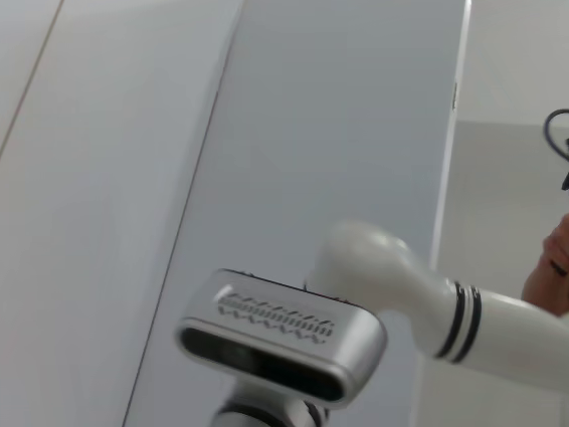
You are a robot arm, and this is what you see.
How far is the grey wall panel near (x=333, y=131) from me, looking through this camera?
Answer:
942 mm
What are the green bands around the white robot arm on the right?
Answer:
The bands are black, not green.
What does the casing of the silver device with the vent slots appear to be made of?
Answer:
Metal, possibly aluminium
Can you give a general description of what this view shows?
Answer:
A silver camera-like device with a dark front sits in the lower part of the view, next to a rounded white robot arm with black bands. Behind them are tall, plain pale panels. At the right edge, part of a person's arm or hand and a dark cable can be seen.
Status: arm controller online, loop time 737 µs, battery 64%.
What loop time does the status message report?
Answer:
737 µs
